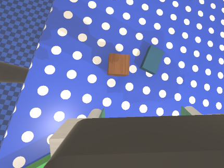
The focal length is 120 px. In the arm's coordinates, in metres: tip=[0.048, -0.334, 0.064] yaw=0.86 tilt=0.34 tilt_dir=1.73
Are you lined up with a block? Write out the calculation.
Block: pixel (151, 60)
Going straight down, the gripper lands at: (124, 101)
Offset right in the image ~ 0.053 m
Offset up in the image ~ 0.078 m
Image right, in the arm's axes = (cos(yaw), sin(yaw)) = (cos(0.86), sin(0.86)) = (0.652, 0.758)
Image up, in the arm's axes = (-sin(yaw), cos(yaw)) = (-0.758, 0.652)
Move = offset right * image right + offset up * image up = 0.053 * (0.652, 0.758) + 0.078 * (-0.758, 0.652) = (-0.025, 0.091) m
Target = tip + move = (0.048, -0.334) + (-0.025, 0.091) = (0.023, -0.243) m
Distance to move = sqrt((-0.025)**2 + 0.091**2) = 0.094 m
Lined up (within 0.02 m)? 0.094 >= 0.02, so no
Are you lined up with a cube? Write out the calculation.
Cube: pixel (118, 64)
Going straight down, the gripper lands at: (124, 101)
Offset right in the image ~ -0.015 m
Offset up in the image ~ 0.065 m
Image right, in the arm's axes = (cos(yaw), sin(yaw)) = (cos(0.86), sin(0.86)) = (0.652, 0.758)
Image up, in the arm's axes = (-sin(yaw), cos(yaw)) = (-0.758, 0.652)
Move = offset right * image right + offset up * image up = -0.015 * (0.652, 0.758) + 0.065 * (-0.758, 0.652) = (-0.059, 0.031) m
Target = tip + move = (0.048, -0.334) + (-0.059, 0.031) = (-0.011, -0.303) m
Distance to move = sqrt((-0.059)**2 + 0.031**2) = 0.067 m
Lined up (within 0.02 m)? 0.067 >= 0.02, so no
